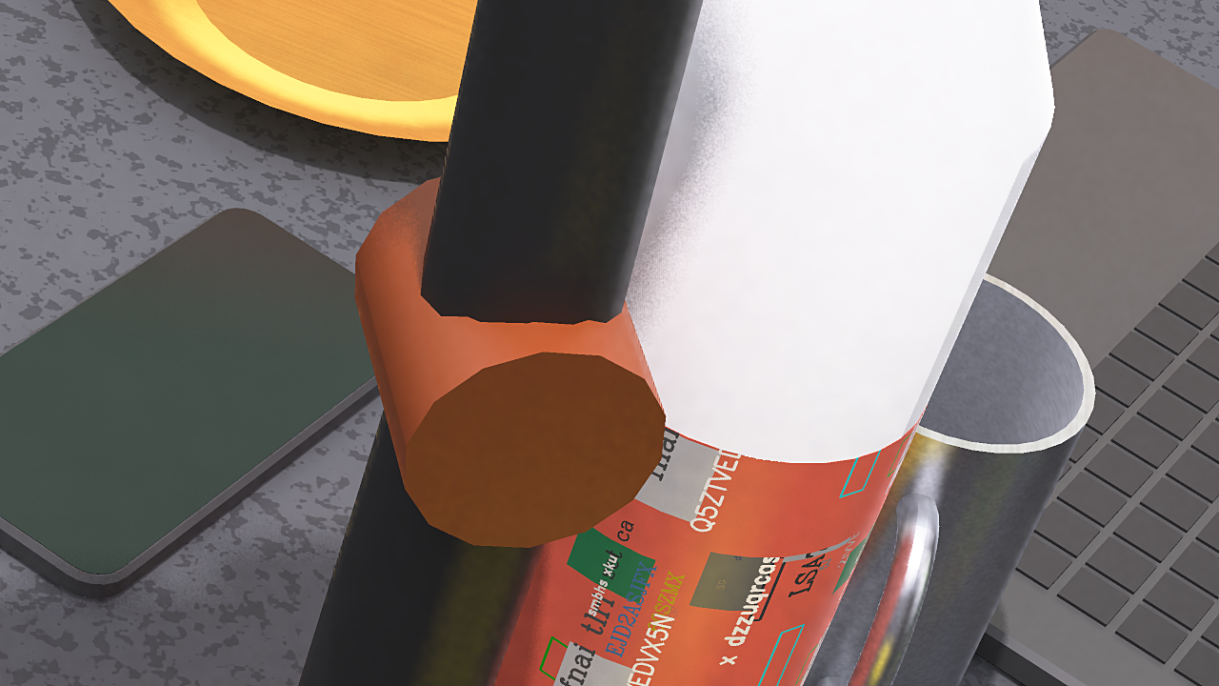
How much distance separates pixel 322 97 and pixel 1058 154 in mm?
252

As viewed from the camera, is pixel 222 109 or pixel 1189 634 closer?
pixel 1189 634

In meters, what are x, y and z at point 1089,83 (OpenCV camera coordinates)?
(0.165, -0.089, 1.129)

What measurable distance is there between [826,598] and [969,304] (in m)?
0.082

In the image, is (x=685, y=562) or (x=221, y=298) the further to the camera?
(x=221, y=298)

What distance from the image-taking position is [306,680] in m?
0.704

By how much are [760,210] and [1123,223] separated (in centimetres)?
43.5

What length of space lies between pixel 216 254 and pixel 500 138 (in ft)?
1.134

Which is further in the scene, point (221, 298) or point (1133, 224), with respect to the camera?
point (1133, 224)

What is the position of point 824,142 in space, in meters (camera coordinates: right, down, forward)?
(0.042, -0.039, 0.644)

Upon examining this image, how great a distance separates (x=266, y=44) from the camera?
102.6 cm

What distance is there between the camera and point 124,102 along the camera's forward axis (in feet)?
3.246

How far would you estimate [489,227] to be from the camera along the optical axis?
2.004 feet

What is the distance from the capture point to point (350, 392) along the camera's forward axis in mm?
903

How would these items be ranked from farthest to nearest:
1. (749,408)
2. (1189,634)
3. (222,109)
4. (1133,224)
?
(1133,224), (222,109), (1189,634), (749,408)

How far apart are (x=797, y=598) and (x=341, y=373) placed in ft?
0.719

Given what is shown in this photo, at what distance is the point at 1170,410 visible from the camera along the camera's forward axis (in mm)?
994

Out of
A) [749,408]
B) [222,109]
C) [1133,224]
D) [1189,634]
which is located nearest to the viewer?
[749,408]

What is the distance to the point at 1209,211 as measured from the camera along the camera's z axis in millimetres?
1088

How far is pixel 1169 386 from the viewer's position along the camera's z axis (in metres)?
1.003

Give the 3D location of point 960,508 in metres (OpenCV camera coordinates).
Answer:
(0.085, 0.040, 0.795)

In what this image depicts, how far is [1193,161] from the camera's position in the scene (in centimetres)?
110.9

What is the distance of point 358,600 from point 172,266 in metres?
0.267
